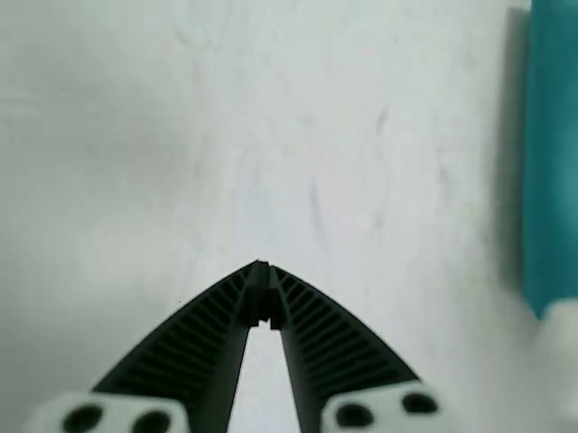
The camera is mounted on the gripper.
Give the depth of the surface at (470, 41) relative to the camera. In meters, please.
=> about 0.176 meters
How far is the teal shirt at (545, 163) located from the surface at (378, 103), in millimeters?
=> about 76 millimeters
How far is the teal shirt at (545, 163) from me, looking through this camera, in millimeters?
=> about 177 millimeters
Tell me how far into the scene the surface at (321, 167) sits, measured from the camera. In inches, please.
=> about 7.3 inches
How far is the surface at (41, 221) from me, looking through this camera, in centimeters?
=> about 19.2 centimeters
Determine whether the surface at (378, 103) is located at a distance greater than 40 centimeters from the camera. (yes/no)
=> no
